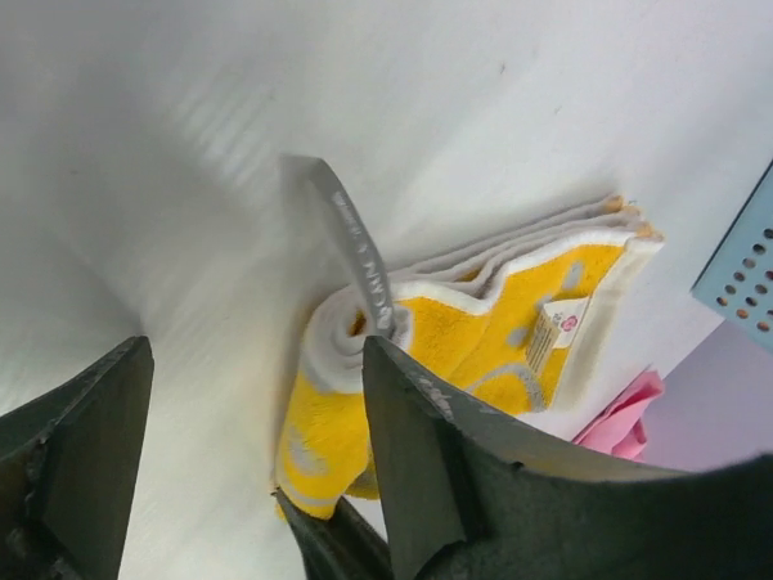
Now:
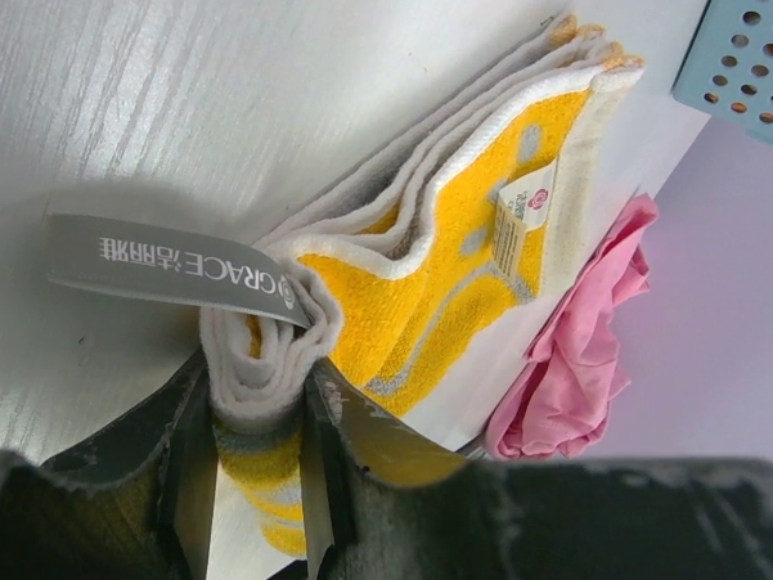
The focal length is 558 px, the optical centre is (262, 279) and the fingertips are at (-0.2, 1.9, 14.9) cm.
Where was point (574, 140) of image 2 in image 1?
[605, 287]
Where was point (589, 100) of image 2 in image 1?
[622, 256]
